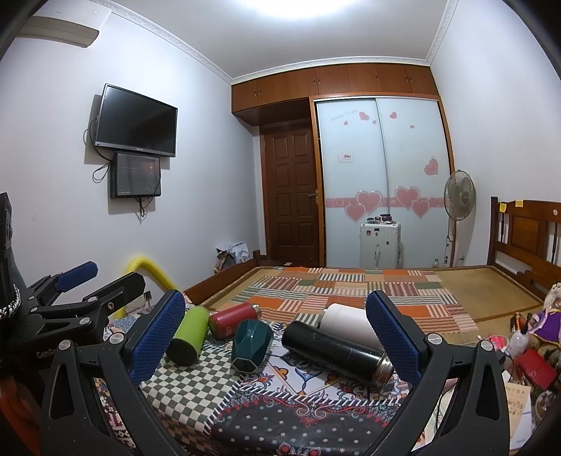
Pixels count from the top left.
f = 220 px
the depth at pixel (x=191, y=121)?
176.3 cm

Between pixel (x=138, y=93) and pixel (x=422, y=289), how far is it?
216.1 cm

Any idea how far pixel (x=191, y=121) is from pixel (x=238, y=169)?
98.6 cm

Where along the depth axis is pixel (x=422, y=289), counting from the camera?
94.0 cm

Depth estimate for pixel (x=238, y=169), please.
265.7 cm

